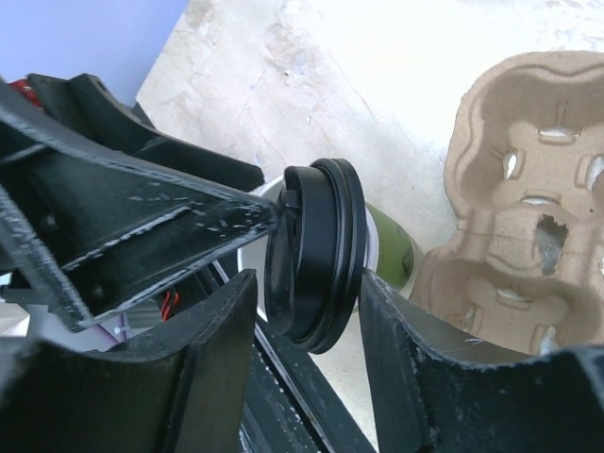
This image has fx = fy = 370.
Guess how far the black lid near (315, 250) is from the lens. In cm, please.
I'd estimate 13.8 cm.

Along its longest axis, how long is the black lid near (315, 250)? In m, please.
That's around 0.081 m.

